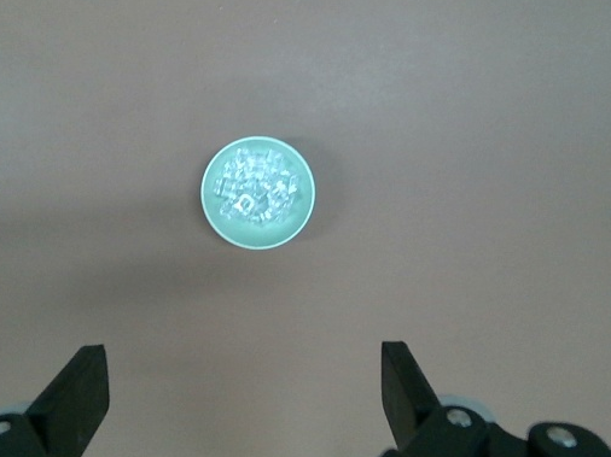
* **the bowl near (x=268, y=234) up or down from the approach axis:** Down.
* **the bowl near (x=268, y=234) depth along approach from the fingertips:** 42 centimeters.
